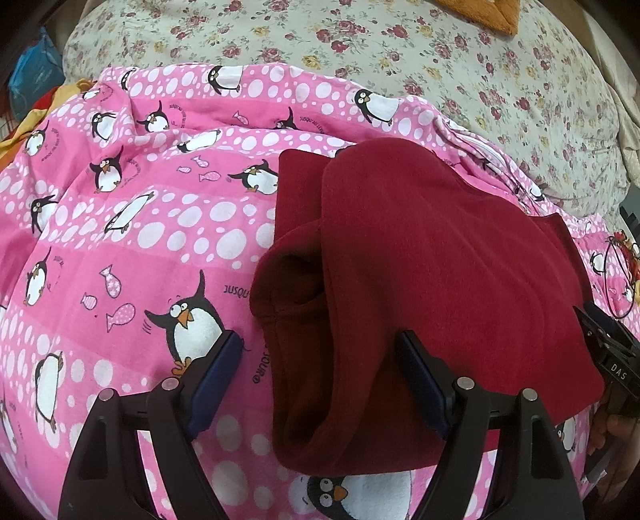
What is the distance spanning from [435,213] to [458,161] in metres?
0.195

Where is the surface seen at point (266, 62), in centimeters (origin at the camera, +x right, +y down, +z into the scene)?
(-7.2, -27.7, 23.8)

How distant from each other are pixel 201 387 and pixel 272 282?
0.062m

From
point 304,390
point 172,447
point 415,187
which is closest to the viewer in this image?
point 172,447

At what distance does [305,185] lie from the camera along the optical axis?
16.9cm

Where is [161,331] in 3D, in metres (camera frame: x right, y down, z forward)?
(-0.084, 0.033, 0.107)

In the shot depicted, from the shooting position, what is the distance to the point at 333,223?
11.9 centimetres

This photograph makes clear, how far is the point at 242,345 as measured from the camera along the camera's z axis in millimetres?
109

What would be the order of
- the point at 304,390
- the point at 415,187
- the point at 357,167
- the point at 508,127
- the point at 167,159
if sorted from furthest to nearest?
the point at 508,127 > the point at 167,159 > the point at 415,187 > the point at 357,167 > the point at 304,390

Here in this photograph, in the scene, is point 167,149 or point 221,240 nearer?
point 221,240

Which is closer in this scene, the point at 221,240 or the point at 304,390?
the point at 304,390

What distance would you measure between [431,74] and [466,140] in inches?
4.52

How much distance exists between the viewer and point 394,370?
4.05 inches

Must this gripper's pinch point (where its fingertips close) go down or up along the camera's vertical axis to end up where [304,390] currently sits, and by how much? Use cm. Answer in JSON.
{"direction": "down", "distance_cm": 1.8}

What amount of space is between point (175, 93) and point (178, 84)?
0.046 ft

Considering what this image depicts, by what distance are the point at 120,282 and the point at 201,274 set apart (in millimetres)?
56

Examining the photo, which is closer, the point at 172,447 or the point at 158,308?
the point at 172,447

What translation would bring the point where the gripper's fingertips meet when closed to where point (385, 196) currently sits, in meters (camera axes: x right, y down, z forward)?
(0.041, -0.080, 0.015)

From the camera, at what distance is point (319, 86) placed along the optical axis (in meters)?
0.230

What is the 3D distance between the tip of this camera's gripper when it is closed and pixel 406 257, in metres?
0.063

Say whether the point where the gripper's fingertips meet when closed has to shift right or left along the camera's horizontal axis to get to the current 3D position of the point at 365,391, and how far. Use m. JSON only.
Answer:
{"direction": "right", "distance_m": 0.019}

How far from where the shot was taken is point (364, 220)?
129 mm

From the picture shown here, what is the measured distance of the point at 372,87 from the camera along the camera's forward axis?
25.4cm

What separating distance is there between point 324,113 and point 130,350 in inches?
11.31

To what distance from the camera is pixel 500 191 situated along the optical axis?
0.286 metres

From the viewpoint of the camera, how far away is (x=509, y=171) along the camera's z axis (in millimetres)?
269

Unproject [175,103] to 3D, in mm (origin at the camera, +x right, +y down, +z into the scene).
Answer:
(-199, -227, 237)
